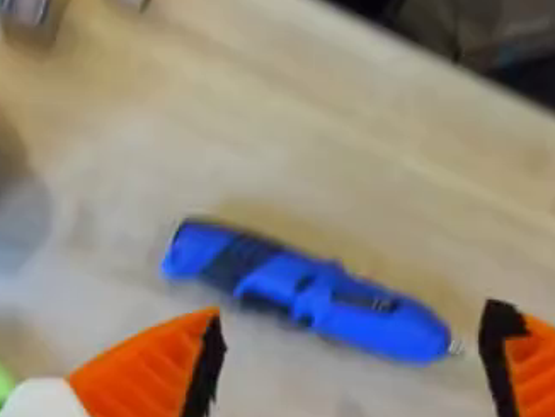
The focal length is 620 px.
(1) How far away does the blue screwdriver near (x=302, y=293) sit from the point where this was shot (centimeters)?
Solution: Depth: 41 cm.
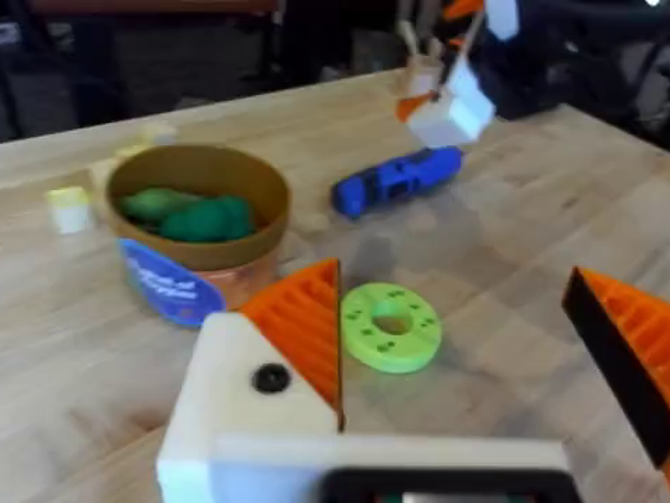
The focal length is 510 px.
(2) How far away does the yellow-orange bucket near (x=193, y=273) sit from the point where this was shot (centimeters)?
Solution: Depth: 36 cm.
